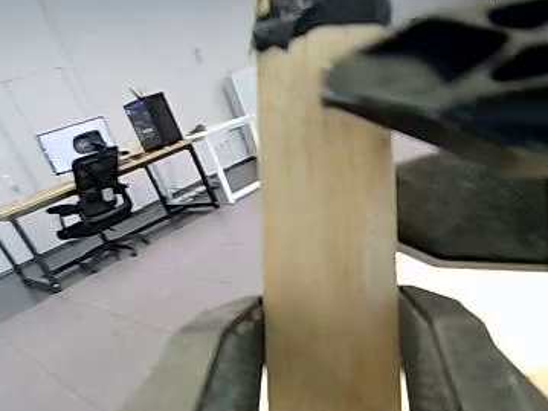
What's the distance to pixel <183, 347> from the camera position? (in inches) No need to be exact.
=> 3
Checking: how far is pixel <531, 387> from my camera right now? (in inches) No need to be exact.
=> 2
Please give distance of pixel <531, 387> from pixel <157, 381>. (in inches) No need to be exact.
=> 2
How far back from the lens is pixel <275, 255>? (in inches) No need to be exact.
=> 4
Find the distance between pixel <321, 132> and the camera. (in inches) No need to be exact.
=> 4
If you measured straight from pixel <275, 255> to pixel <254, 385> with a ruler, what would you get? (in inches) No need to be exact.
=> 1
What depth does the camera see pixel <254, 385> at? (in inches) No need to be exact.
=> 3
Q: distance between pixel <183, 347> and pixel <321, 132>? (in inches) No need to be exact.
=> 2
